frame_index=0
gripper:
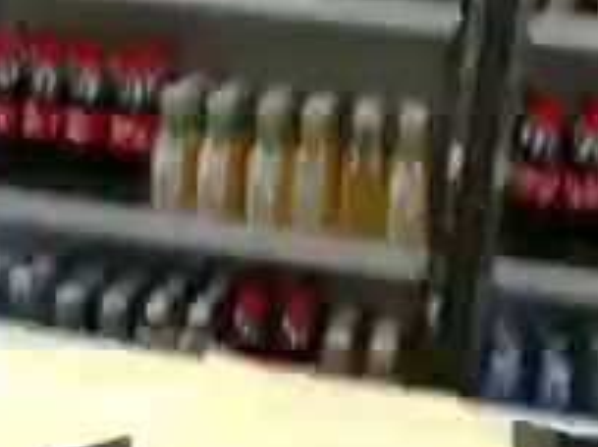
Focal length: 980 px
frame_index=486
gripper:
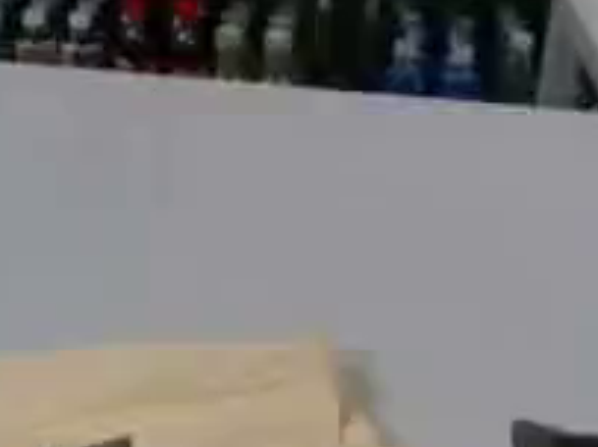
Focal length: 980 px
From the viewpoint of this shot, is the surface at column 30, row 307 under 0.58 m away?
yes
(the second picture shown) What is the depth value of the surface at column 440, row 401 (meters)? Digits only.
0.37
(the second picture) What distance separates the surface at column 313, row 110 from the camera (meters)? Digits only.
0.62
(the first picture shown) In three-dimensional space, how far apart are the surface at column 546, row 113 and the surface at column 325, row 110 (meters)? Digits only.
0.32
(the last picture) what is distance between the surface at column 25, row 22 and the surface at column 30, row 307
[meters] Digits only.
1.09
